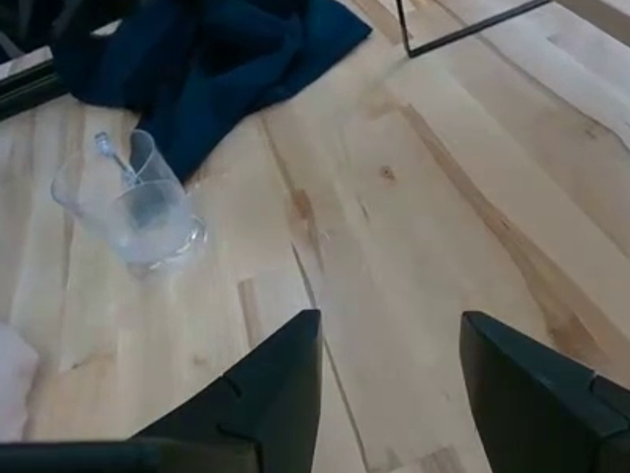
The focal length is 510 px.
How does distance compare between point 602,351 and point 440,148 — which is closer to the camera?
point 602,351

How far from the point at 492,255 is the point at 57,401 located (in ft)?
0.95

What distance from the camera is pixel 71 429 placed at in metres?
0.32

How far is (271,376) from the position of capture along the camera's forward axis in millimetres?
74

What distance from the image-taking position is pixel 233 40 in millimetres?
525

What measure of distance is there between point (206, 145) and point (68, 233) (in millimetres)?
139

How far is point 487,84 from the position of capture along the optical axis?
41.0 cm

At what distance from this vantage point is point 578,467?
6.2 cm

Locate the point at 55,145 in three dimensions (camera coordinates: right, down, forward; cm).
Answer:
(-27.5, -9.7, 56.8)

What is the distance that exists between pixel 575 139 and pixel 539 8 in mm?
187

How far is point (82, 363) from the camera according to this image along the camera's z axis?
0.35 m

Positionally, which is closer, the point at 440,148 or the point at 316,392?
the point at 316,392

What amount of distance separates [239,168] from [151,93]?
0.561ft

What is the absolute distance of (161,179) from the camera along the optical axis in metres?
0.36

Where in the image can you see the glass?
[131,200]

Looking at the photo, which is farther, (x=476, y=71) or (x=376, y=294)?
(x=476, y=71)

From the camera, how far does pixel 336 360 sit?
0.962ft

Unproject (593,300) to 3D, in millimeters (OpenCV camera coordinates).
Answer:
(151, 35, 265)
